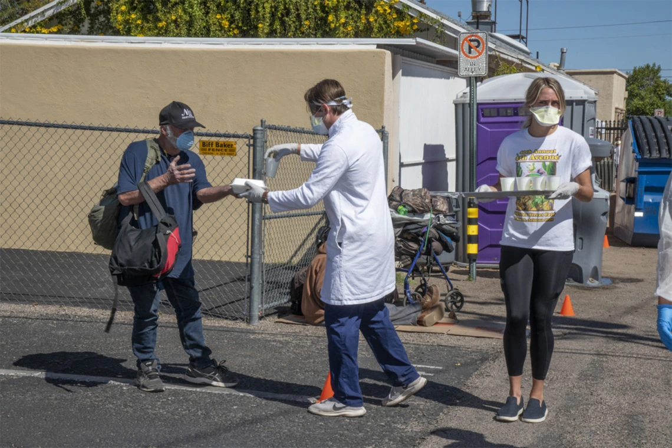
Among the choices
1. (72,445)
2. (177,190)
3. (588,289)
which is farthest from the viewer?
(588,289)

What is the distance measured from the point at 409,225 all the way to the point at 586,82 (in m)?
33.3

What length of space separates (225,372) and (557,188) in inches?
103

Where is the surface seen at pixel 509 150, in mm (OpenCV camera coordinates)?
(1090, -465, 4773)

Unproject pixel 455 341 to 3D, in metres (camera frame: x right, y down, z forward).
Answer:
(1.06, 1.04, 6.75)

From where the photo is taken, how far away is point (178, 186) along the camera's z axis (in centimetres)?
508

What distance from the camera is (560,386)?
537cm

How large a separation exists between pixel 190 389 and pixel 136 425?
72 cm

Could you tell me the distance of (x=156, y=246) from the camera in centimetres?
475

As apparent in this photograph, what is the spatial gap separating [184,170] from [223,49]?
6096 millimetres

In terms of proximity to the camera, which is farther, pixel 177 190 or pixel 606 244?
pixel 606 244

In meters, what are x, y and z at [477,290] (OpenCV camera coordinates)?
(1.72, 0.81, 9.25)

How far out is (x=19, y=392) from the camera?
5203 mm

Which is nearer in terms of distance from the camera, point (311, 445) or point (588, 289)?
point (311, 445)

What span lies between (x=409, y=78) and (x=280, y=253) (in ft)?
10.8

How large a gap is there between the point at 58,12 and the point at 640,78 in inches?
2033

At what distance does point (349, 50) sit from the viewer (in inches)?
394

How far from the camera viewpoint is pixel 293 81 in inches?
404

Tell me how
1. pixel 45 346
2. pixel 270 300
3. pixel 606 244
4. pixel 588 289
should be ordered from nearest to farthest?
pixel 45 346 → pixel 270 300 → pixel 588 289 → pixel 606 244

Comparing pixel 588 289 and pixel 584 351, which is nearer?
pixel 584 351

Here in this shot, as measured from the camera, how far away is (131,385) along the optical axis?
17.5ft

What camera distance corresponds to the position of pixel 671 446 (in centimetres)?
428

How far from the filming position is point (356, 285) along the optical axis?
4523 millimetres
